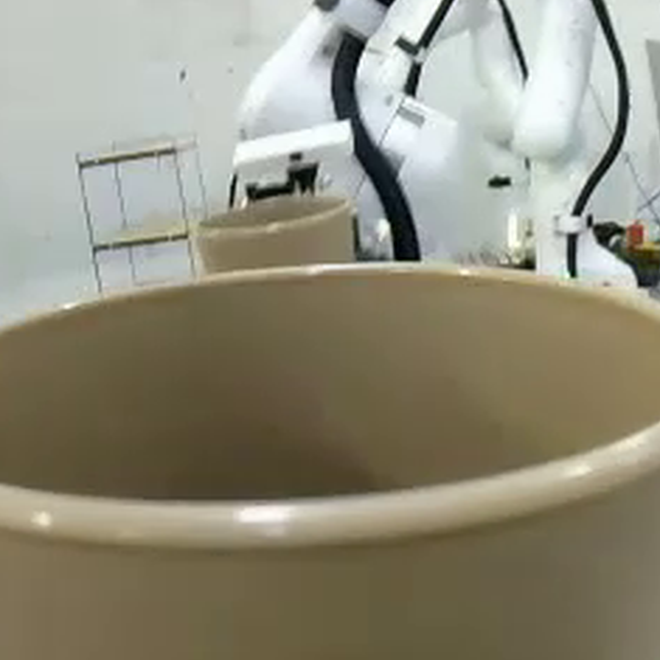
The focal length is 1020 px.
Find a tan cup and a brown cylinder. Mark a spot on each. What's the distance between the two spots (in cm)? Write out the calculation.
Tan cup: at (304, 565), depth ≈ 6.1 cm
Brown cylinder: at (293, 228), depth ≈ 50.1 cm
Gap across the image ≈ 13.6 cm
Depth gap = 50.1 - 6.1 = 44.0 cm
Straight-line distance = √(gap across the image² + depth gap²) = √(13.6² + 44.0²) = 46.1 cm
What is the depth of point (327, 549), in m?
0.061
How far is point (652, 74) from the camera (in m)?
2.749
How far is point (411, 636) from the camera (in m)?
0.064
